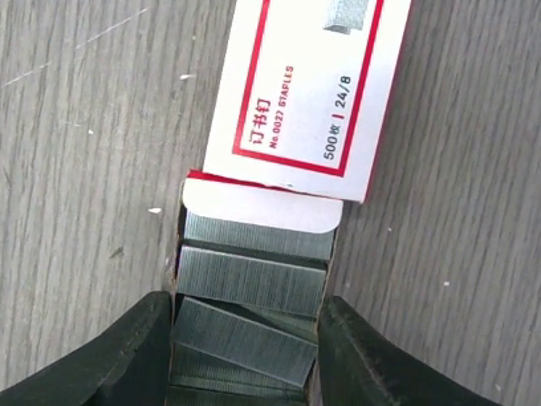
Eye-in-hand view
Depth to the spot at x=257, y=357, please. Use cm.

14.2 cm

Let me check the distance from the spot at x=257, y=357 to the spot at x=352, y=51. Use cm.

7.7 cm

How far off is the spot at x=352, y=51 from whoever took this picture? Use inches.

5.2 in

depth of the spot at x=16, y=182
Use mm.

146 mm

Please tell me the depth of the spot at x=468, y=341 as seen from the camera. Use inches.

6.0 in

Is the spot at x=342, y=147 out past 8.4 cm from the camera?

yes

